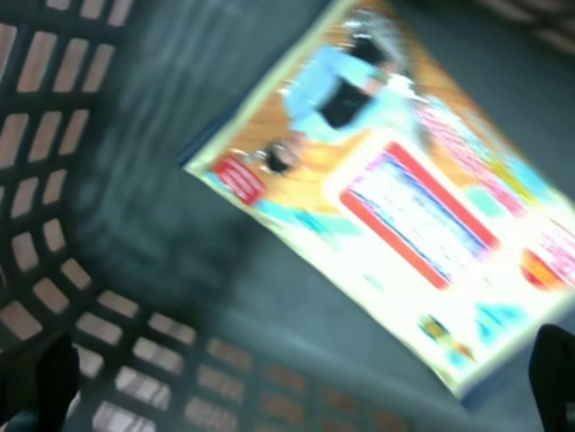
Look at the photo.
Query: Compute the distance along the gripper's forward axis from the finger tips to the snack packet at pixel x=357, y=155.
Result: Depth-wise, along the approach, the snack packet lies in front of the fingers by 6.1 inches.
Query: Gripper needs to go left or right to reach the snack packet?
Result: Measured against the claw, the snack packet lies right.
